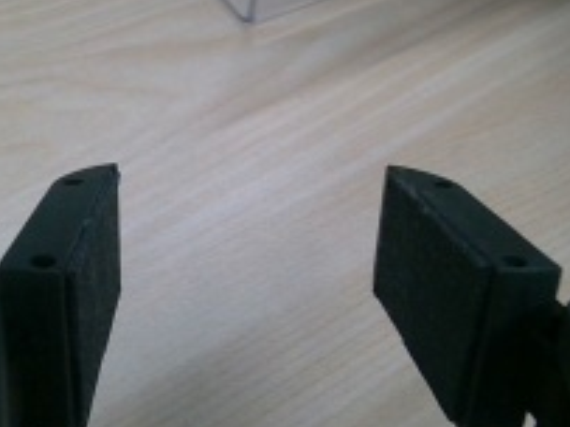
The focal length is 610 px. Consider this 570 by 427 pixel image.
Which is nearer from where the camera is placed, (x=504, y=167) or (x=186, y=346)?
(x=186, y=346)

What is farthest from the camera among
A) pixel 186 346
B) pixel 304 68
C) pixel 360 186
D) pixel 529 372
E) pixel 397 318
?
pixel 304 68

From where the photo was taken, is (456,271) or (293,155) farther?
(293,155)

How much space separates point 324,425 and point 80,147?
0.094m

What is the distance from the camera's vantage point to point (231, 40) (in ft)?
0.633

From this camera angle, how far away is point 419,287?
9.7cm

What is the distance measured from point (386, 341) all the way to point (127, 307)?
6.1 centimetres

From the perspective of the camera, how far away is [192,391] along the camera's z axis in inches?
5.15

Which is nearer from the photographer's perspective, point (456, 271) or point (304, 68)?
point (456, 271)

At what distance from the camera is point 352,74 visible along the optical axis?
0.638 ft

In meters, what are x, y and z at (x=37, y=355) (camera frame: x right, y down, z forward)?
(-0.032, 0.018, 0.074)

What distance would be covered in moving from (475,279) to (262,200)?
87 mm

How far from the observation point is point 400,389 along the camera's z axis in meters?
0.141

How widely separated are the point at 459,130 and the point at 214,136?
0.074 metres

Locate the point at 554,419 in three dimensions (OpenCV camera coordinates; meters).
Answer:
(0.032, 0.025, 0.078)

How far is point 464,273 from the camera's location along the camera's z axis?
0.083m

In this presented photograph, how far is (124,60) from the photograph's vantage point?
0.180 m

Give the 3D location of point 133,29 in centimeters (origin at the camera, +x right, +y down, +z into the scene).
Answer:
(-4.8, -5.8, 18.8)

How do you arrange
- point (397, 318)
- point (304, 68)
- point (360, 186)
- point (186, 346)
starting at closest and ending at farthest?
1. point (397, 318)
2. point (186, 346)
3. point (360, 186)
4. point (304, 68)

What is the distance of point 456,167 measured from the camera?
0.182m

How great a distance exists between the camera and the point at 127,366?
0.131 metres

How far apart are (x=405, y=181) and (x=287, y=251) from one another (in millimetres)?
57
